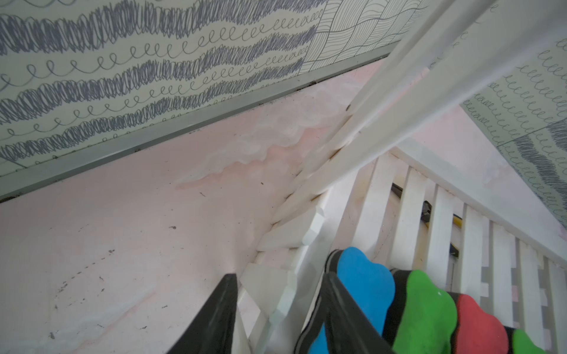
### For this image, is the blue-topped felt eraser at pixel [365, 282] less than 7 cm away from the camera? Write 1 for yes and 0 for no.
0

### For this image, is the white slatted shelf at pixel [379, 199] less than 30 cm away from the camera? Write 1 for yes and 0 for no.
1

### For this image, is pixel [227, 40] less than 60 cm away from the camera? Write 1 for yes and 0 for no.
1

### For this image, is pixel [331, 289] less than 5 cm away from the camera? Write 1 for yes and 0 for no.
0

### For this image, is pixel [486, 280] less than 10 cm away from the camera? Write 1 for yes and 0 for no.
0

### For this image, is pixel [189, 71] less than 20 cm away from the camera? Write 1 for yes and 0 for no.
0

